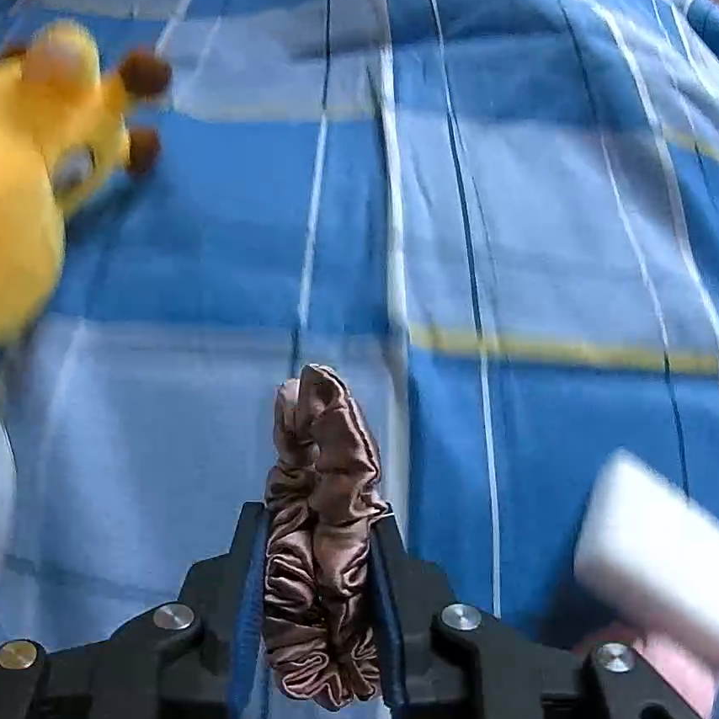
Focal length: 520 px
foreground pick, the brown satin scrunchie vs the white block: The brown satin scrunchie
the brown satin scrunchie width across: 22 mm
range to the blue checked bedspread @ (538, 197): 241 mm
